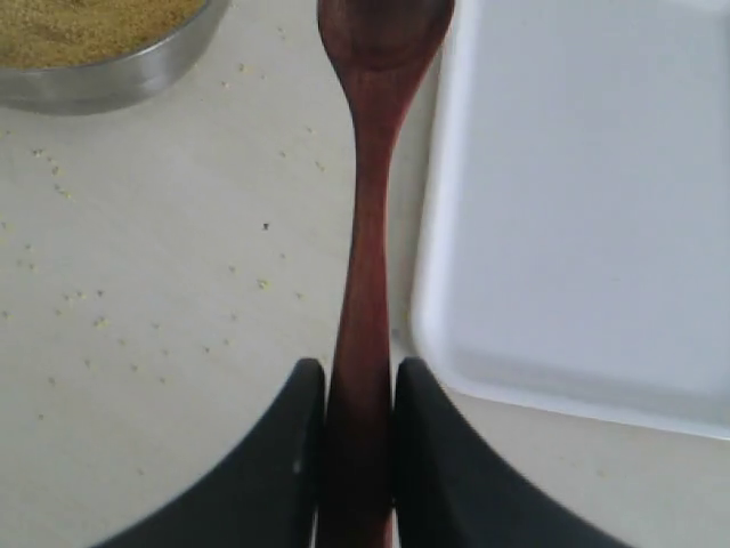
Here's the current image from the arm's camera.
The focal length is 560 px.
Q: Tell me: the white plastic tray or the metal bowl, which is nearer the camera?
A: The metal bowl.
